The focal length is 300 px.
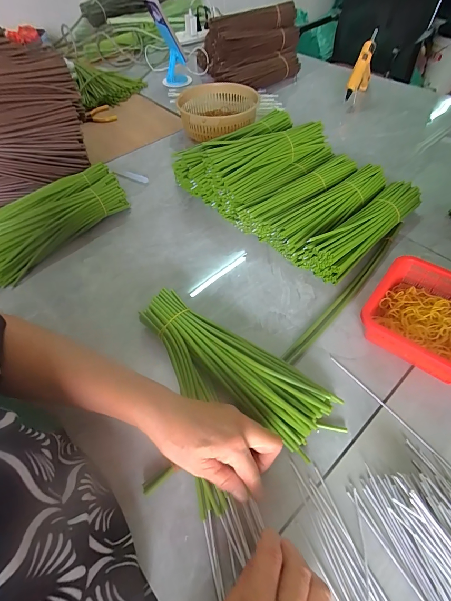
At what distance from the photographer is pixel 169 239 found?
55.2 centimetres

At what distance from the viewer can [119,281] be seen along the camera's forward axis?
49.5cm

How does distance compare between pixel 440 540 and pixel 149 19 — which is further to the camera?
pixel 149 19

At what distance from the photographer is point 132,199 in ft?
2.073

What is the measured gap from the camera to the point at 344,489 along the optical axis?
1.040 ft

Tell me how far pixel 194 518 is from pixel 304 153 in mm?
639

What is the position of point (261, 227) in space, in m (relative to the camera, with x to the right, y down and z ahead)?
(0.062, -0.126, 0.513)

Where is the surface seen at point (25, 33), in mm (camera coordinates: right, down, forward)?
(-722, -962, 1079)

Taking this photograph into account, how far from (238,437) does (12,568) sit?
174 mm

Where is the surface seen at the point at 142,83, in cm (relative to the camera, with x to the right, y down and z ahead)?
(-28.5, -74.4, 102.7)

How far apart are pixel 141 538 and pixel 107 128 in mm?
968

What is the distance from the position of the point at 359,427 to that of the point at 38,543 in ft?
1.058

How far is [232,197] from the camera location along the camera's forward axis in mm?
535

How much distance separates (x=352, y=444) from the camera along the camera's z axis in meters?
0.342

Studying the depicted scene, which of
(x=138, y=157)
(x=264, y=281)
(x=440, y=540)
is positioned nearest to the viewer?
(x=440, y=540)

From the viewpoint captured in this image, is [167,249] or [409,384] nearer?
[409,384]

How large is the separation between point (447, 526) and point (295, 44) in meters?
1.402

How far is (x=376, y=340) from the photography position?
40.3 cm

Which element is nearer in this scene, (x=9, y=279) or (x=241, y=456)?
(x=241, y=456)

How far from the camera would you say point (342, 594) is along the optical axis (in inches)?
10.56

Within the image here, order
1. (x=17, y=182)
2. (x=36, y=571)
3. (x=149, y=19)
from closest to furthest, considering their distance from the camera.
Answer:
(x=36, y=571)
(x=17, y=182)
(x=149, y=19)

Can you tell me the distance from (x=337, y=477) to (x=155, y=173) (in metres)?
0.684

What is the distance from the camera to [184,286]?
495 millimetres
